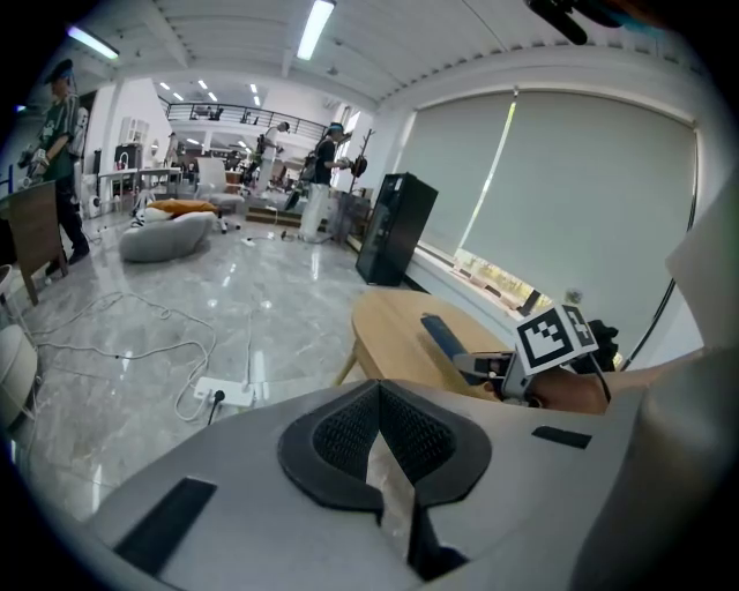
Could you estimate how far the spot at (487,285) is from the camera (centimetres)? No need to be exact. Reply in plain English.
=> Measured from the camera, the spot at (487,285) is 144 cm away.
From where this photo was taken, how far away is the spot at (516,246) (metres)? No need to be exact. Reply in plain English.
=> Along the camera's viewing axis, the spot at (516,246) is 1.16 m out.
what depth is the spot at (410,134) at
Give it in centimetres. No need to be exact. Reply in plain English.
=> The spot at (410,134) sits 212 cm from the camera.
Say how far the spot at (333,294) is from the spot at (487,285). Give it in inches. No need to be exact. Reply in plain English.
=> As the crow flies, the spot at (333,294) to the spot at (487,285) is 54 in.
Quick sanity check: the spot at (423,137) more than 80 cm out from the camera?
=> yep
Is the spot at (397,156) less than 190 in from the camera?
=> yep
